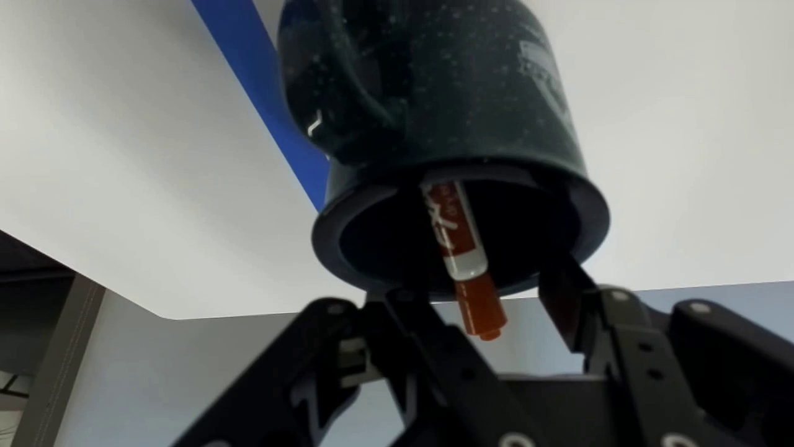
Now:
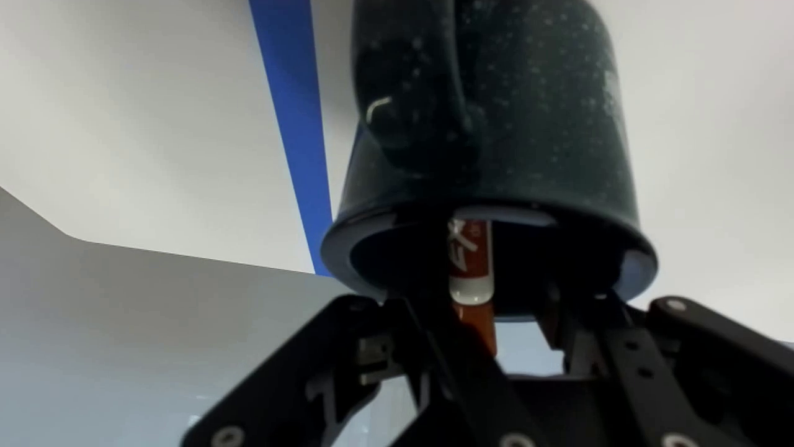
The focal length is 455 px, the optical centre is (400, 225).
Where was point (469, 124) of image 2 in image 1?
[382, 111]
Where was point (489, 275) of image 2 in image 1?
[477, 248]
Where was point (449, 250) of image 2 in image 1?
[436, 234]
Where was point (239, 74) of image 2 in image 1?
[244, 137]
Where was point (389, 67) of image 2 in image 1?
[305, 84]
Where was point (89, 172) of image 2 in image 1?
[158, 255]
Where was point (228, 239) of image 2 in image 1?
[286, 290]
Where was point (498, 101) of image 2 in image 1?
[418, 89]
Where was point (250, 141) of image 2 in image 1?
[273, 193]
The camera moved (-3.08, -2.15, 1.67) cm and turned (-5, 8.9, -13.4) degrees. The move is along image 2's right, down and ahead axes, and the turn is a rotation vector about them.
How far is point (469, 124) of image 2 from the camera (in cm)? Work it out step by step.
Same point in image 1: (382, 111)
Lens distortion: small
Without the rotation = (382, 111) rotated by (5, -8.9, 13.4) degrees = (342, 57)
Parallax in x = 342 - 469 = -127 px
Pixels from centre = 342 - 400 = -58 px
Depth = (focal length × move right - pixels from centre × move ahead) / parallax = (455 × (-3.08) - (-58) × 1.67) / (-127) = (-1401.4 - (-96.86)) / (-127) = -1304.54 / (-127) = 10.3 cm
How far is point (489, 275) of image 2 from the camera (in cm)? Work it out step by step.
Same point in image 1: (477, 248)
Lens distortion: small
Without the rotation = (477, 248) rotated by (5, -8.9, 13.4) degrees = (403, 217)
Parallax in x = 403 - 489 = -86 px
Pixels from centre = 403 - 400 = 3 px
Depth = (focal length × move right - pixels from centre × move ahead) / parallax = (455 × (-3.08) - 3 × 1.67) / (-86) = (-1401.4 - 5.01) / (-86) = -1406.41 / (-86) = 16.4 cm
